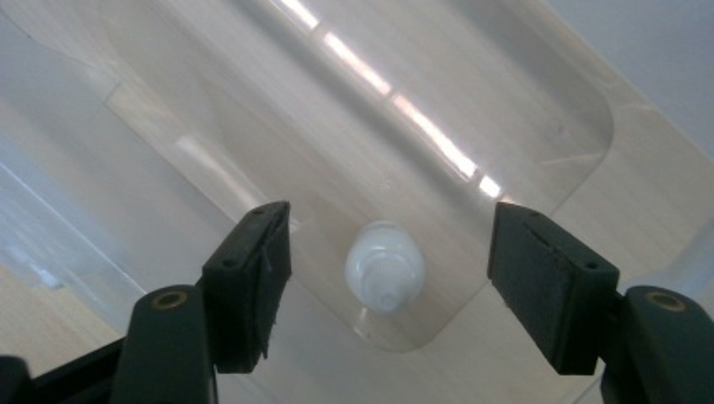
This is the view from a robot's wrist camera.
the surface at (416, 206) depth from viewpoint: 8 inches.
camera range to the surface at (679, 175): 7 inches.
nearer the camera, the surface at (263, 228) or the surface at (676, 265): The surface at (263, 228).
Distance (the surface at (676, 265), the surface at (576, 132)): 3 inches.
